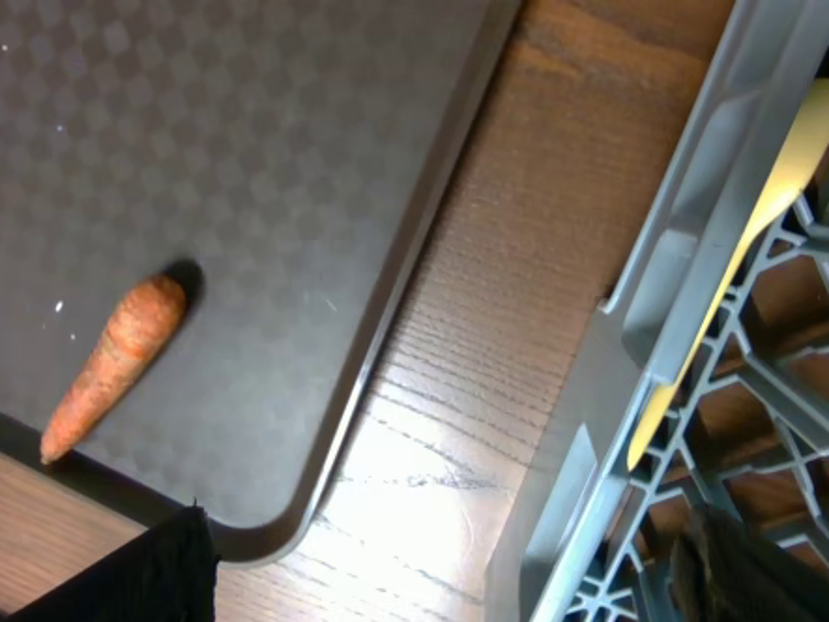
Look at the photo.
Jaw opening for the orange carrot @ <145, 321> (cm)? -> Around 2.3 cm.
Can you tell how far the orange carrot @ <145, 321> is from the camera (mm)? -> Around 271 mm.
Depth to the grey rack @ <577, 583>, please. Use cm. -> Around 18.1 cm.
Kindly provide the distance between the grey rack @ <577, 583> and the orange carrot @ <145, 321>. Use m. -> Around 0.211 m.
